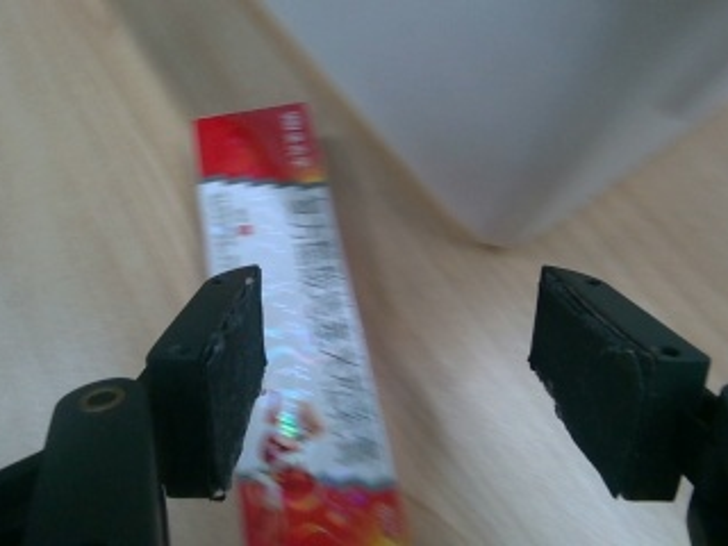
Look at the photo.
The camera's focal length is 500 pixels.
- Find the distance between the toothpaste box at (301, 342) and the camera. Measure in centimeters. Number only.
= 14.2
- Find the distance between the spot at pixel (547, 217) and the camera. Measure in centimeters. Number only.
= 15.5
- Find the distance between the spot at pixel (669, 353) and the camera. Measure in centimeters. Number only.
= 6.7
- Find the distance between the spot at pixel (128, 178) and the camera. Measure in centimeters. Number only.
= 18.8
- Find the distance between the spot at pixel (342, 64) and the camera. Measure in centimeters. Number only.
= 19.1
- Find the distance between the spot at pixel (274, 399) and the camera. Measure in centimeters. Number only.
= 13.7
